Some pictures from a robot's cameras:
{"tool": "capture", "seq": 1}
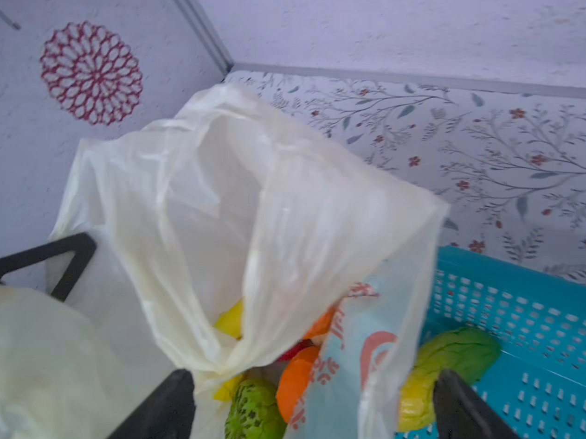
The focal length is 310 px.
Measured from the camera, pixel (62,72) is 0.571 m away.
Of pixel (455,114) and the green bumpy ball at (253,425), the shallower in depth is the green bumpy ball at (253,425).
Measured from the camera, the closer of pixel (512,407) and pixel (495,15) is pixel (512,407).
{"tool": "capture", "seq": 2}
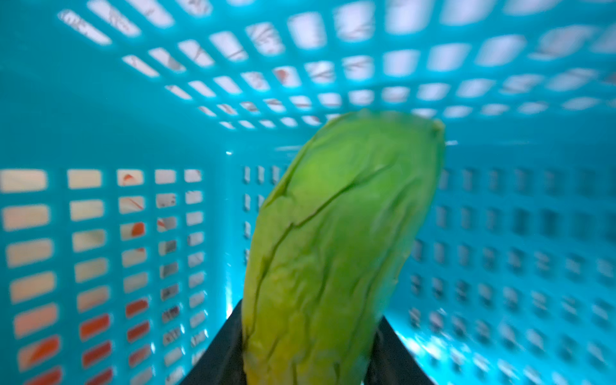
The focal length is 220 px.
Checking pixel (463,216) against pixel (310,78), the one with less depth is pixel (310,78).
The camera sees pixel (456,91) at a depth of 0.067 m.
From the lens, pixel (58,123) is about 0.071 m away.
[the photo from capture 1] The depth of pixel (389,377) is 0.168 m.
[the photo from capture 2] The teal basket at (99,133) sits 0.080 m from the camera.
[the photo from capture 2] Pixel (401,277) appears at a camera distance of 0.104 m.
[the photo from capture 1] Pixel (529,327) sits 0.254 m from the camera.
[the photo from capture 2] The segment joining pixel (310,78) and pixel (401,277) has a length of 0.093 m.
